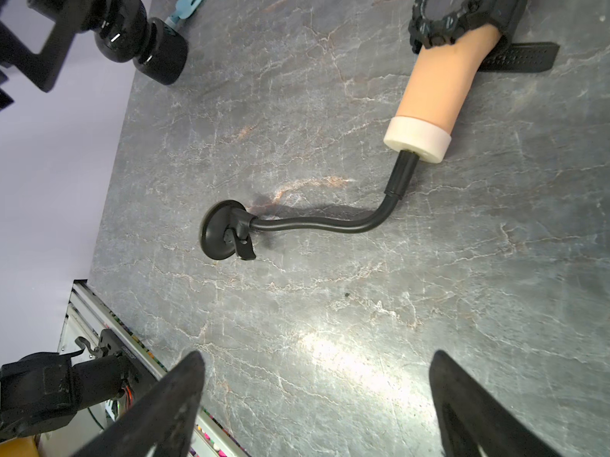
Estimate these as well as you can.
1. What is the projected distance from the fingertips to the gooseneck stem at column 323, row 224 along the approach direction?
158 millimeters
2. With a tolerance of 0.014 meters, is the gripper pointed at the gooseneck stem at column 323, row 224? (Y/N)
N
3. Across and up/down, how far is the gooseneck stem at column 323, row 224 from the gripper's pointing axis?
7 millimeters to the right / 24 millimeters down
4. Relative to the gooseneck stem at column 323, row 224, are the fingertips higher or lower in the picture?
lower
